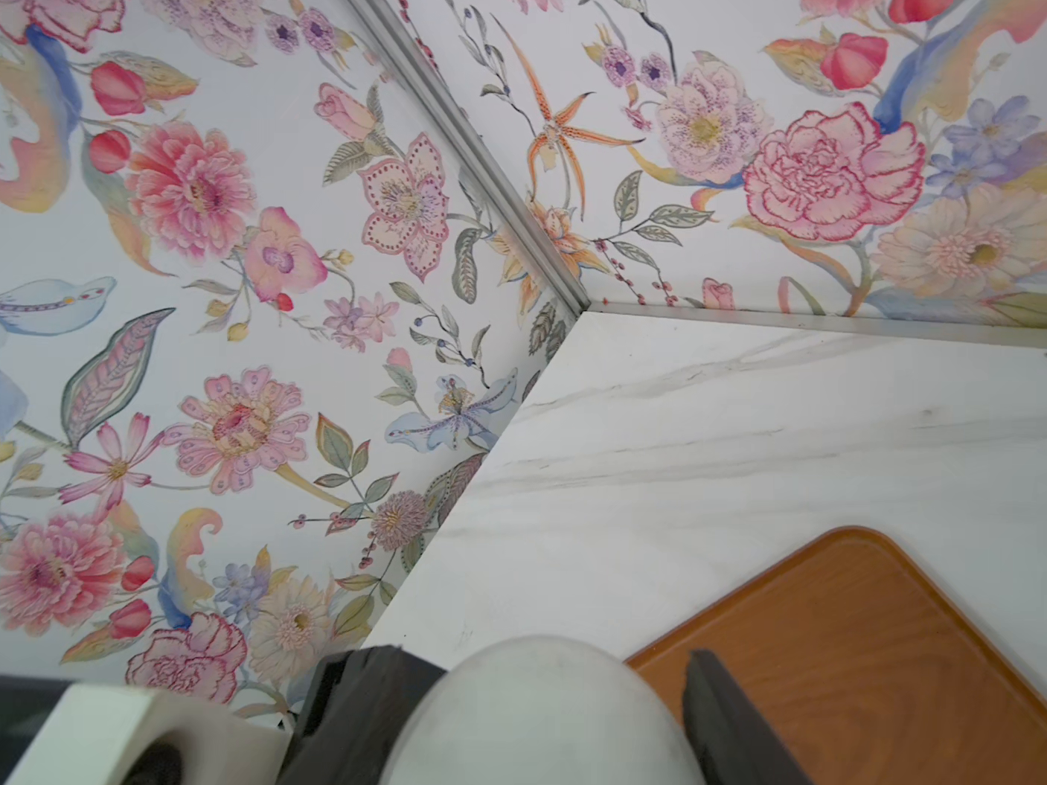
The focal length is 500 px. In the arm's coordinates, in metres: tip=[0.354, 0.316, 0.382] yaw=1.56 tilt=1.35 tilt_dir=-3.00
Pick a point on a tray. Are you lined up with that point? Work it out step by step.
Tray: pixel (949, 765)
Spot straight below the gripper: (547, 689)
Error right in the image ≈ 0.063 m
Error up in the image ≈ 0.056 m (measured parallel to the ground, though from here the point appears below the landing spot)
Image right, in the arm's axes = (cos(yaw), sin(yaw)) = (cos(1.56), sin(1.56)) = (0.011, 1.000)
Image up, in the arm's axes = (-sin(yaw), cos(yaw)) = (-1.000, 0.011)
Move = error right × image right + error up × image up = 0.063 × (0.011, 1.000) + 0.056 × (-1.000, 0.011) = (-0.055, 0.064) m
Goal = tip + move = (0.354, 0.316) + (-0.055, 0.064) = (0.299, 0.380) m
Length of the move = √((-0.055)² + 0.064²) = 0.084 m
Lined up (within 0.02 m)? 0.084 ≥ 0.02, so no
